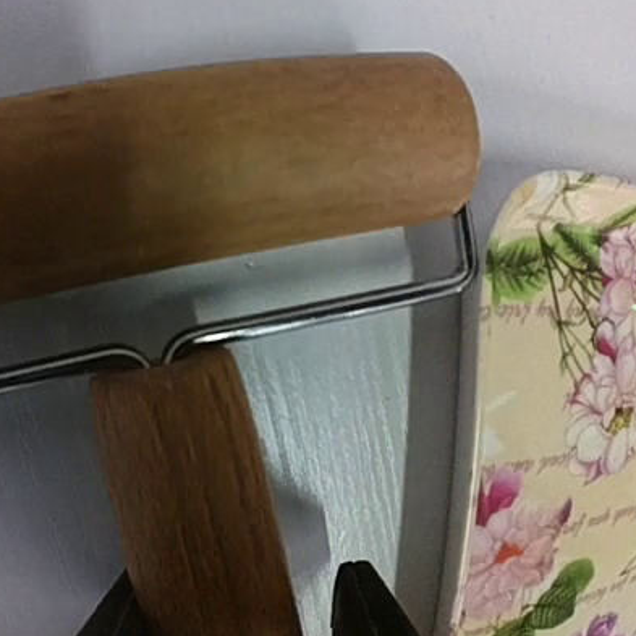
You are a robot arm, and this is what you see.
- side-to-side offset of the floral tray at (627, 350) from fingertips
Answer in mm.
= 98 to the right
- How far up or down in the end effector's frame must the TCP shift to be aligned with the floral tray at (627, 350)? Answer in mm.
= 24 up
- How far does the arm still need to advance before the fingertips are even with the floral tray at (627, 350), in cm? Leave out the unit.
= 4.3
